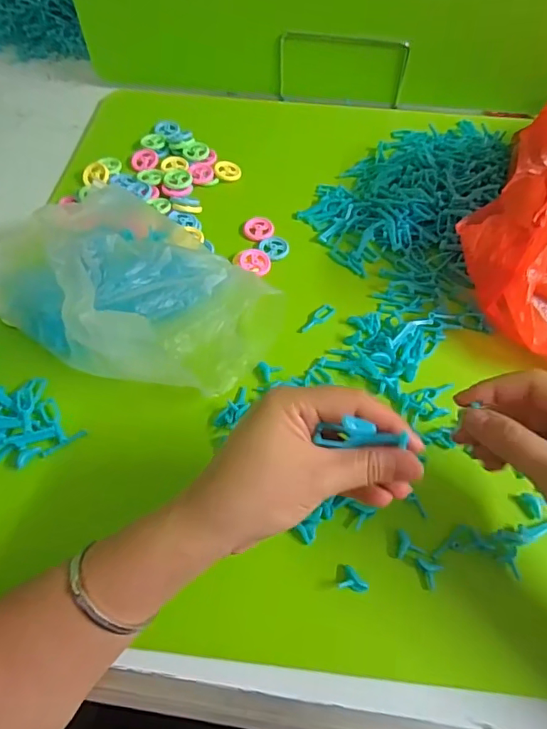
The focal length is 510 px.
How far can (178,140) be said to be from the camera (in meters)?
0.54

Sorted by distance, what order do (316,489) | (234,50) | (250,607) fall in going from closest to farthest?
(316,489), (250,607), (234,50)

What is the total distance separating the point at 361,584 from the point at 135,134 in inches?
20.10

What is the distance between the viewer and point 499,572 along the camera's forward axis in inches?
13.21

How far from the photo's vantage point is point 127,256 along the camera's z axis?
412 mm

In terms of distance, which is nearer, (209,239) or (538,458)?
(538,458)

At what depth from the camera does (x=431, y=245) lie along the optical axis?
18.83 inches

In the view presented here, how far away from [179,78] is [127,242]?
374 millimetres

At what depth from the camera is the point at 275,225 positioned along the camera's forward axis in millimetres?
502

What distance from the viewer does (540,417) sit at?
31.8 centimetres

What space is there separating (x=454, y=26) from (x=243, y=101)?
325mm

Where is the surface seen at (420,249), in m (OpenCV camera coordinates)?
(0.140, -0.109, 0.479)

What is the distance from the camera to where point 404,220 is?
0.48 m

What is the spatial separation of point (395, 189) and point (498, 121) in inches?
7.00

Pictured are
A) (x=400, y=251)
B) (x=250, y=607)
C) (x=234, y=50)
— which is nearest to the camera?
(x=250, y=607)

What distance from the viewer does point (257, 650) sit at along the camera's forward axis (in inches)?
12.45

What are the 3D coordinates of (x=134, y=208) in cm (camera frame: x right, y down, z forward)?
(-13.1, -14.6, 47.4)

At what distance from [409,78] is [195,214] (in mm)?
457

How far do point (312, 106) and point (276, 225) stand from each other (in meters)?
0.22

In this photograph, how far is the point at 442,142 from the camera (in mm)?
540

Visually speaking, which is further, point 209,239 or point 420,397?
point 209,239

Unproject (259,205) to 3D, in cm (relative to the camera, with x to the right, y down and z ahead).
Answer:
(-1.4, -16.3, 51.7)
